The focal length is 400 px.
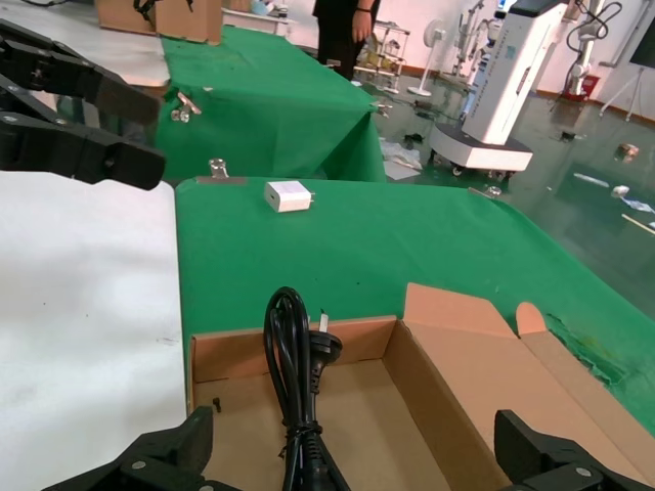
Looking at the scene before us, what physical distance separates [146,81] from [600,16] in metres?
2.93

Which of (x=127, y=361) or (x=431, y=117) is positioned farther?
(x=431, y=117)

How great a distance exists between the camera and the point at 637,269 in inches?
96.48

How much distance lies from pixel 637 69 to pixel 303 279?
7.73 metres

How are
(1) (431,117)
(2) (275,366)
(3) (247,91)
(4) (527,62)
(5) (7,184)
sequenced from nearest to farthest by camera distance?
(2) (275,366)
(5) (7,184)
(3) (247,91)
(4) (527,62)
(1) (431,117)

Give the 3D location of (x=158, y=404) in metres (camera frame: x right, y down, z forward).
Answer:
(-0.129, 0.118, 0.299)

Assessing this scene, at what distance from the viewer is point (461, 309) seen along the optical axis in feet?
1.36

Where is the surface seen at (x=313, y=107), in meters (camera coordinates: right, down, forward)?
(-0.045, -0.393, 1.120)

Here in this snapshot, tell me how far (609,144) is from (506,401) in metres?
6.13

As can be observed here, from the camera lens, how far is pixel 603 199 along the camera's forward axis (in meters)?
3.41

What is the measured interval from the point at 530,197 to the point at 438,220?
9.163 ft

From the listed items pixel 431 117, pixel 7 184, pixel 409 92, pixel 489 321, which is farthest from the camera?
pixel 409 92

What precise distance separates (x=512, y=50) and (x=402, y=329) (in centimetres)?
294.8

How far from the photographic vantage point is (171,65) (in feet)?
3.54

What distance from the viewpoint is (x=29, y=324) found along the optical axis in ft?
1.09

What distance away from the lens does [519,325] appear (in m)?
0.45

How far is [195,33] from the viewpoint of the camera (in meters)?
1.33

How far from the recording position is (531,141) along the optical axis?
14.899 feet

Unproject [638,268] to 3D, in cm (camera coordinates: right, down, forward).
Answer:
(191.9, 12.6, 246.7)

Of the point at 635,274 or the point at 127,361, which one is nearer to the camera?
the point at 127,361

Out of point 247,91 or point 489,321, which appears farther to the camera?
point 247,91

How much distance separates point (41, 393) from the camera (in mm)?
287

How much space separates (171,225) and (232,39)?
1.44 metres
